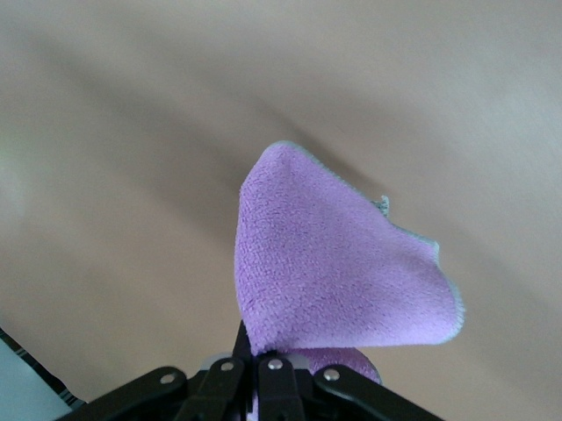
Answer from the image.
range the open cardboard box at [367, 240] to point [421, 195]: No open cardboard box in this image
point [243, 226] camera distance: 0.20 m
distant one of the purple cloth at [338, 273], point [530, 393]: Point [530, 393]
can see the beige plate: No
nearer to lens (point [487, 20] / point [110, 126]): Point [487, 20]
